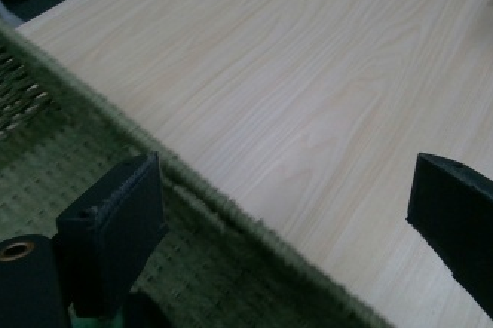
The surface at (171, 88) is 0mm above the tabletop.
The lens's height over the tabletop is 243mm.
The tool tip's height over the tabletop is 142mm.
